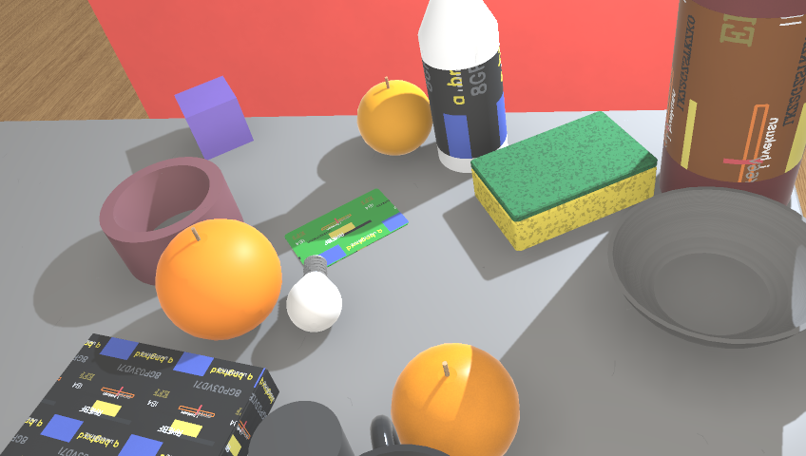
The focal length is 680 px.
[request] Compared to the card seen at x=347, y=228, how much farther from the lens is the cube seen at x=214, y=117? A rough figure will do.
[reply] 8cm.
[request] Camera distance of the sponge seen at x=563, y=179? A rough figure will do.
[reply] 47cm.
[request] How far is the point at x=549, y=172 from me, looking through this camera? A rough figure will do.
[reply] 48cm.
